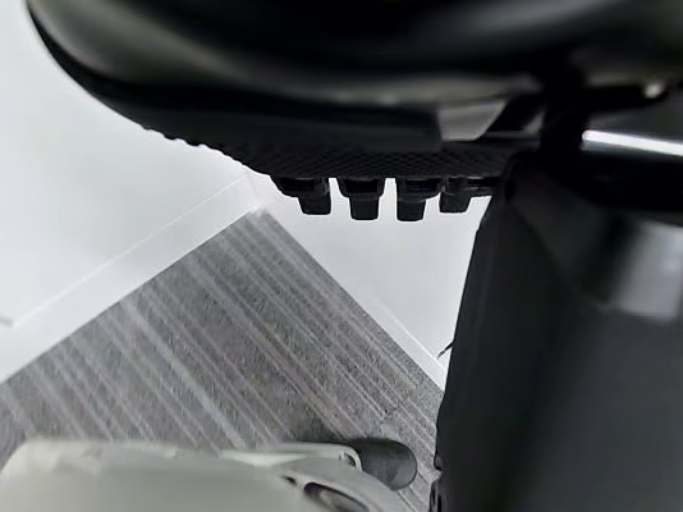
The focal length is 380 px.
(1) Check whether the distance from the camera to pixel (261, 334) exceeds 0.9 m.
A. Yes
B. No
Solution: B
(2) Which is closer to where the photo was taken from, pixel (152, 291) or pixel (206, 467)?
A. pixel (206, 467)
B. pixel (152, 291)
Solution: A
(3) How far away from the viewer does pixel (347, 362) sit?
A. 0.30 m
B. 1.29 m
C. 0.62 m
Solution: C
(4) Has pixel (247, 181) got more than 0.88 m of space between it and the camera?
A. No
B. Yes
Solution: A
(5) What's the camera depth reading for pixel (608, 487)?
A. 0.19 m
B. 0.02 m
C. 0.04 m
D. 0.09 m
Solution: C
